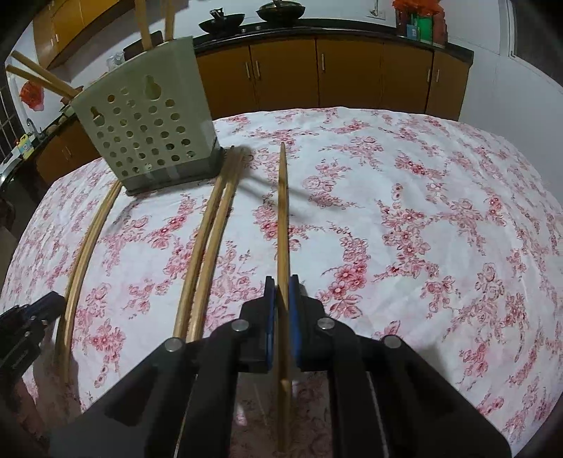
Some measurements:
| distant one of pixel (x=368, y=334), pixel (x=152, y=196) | pixel (x=152, y=196) |
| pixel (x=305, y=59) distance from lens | 37.8 inches |
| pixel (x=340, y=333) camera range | 2.8 inches |
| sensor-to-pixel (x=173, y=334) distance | 4.6 inches |
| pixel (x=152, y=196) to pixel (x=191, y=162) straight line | 2.4 inches |
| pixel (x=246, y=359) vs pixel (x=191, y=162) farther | pixel (x=191, y=162) |
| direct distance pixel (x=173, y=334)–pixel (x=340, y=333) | 4.2 inches |
